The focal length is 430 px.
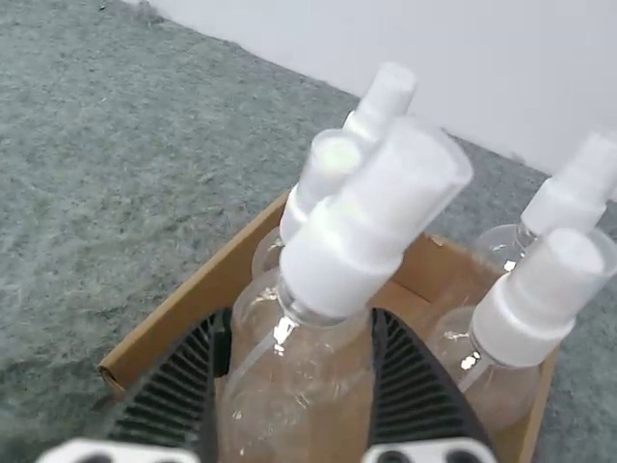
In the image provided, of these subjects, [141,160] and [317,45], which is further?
[317,45]

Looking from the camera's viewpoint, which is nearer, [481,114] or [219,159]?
[219,159]

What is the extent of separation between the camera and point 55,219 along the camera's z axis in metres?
0.286

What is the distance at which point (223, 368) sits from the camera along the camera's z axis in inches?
4.29

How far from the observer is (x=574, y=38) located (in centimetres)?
35.1

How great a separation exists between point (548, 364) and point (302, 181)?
16.4 cm

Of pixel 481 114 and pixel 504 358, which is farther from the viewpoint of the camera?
pixel 481 114

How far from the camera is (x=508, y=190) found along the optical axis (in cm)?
39.8

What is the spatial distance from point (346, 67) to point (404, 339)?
0.396 metres

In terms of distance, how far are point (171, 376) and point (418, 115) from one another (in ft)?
1.350

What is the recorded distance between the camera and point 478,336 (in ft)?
0.475

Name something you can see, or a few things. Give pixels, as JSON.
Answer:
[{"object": "clear bottle", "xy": [308, 387]}]

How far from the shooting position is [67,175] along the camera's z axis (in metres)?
0.315

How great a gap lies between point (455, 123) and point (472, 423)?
39.8 cm

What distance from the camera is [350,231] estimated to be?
0.089 metres

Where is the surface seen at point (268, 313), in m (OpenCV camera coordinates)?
(-0.013, 0.021, 0.115)

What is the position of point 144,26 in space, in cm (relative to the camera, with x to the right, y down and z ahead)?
(-19.4, -23.1, 48.9)

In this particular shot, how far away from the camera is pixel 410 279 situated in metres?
0.285
